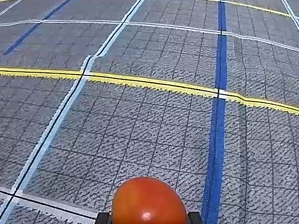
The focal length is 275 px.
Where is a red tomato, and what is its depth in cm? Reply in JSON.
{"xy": [149, 213], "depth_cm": 10.3}
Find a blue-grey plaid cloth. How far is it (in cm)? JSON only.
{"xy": [238, 125], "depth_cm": 16.9}
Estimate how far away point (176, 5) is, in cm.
30.5
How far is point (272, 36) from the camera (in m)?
0.258
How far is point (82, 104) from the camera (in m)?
0.186
